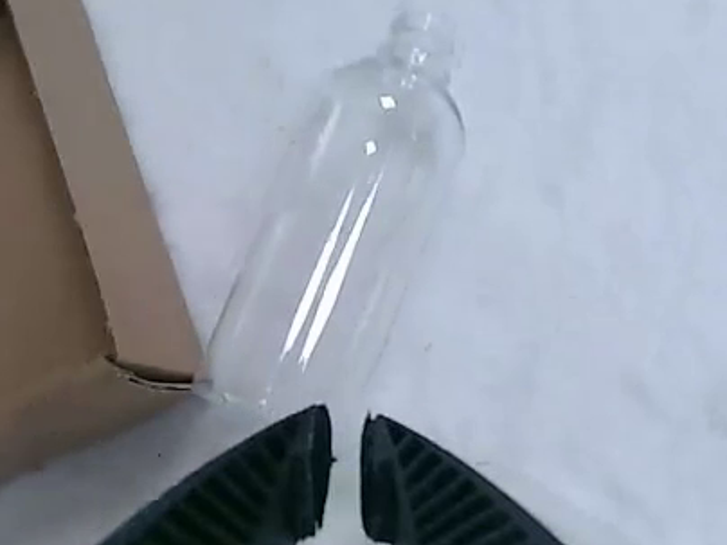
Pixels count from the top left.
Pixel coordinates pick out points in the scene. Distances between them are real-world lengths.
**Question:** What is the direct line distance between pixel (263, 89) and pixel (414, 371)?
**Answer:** Roughly 9.7 cm.

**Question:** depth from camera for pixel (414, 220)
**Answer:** Roughly 22.9 cm.

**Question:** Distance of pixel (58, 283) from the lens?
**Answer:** Roughly 25.6 cm.

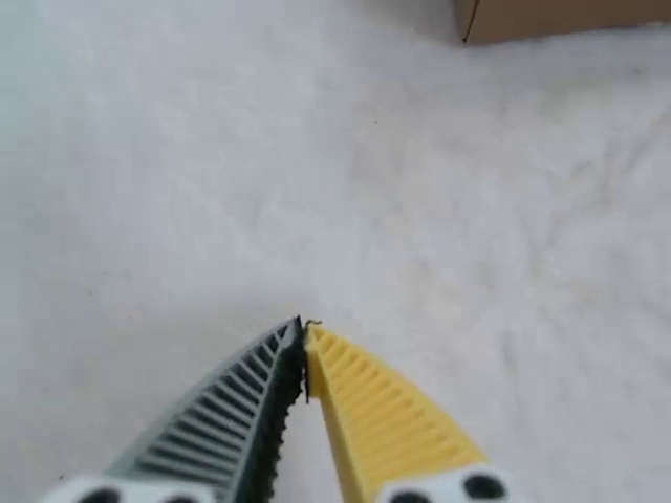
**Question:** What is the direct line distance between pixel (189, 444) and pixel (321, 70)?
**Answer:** Roughly 13.0 cm.

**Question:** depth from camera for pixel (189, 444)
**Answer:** Roughly 8.7 cm.

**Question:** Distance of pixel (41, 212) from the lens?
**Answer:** Roughly 16.3 cm.

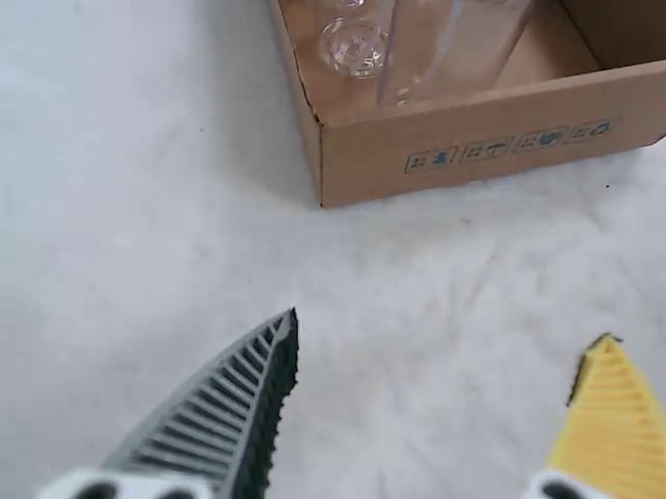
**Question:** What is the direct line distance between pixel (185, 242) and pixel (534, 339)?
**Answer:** Roughly 13.5 cm.

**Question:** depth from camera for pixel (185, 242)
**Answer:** Roughly 18.4 cm.

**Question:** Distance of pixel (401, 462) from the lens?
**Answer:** Roughly 15.7 cm.

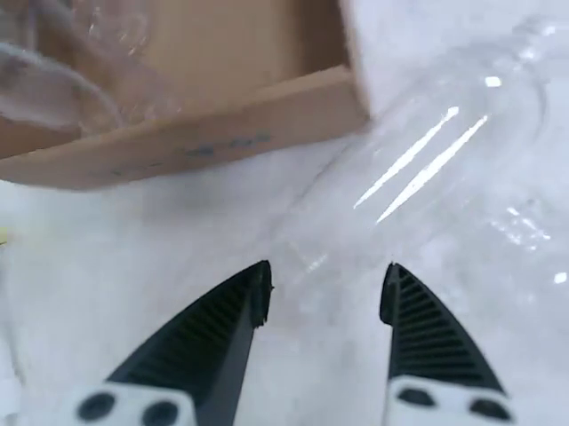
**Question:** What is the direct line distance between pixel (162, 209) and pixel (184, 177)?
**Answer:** Roughly 2.1 cm.

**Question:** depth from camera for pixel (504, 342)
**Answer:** Roughly 14.7 cm.

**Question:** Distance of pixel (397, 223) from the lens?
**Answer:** Roughly 16.4 cm.

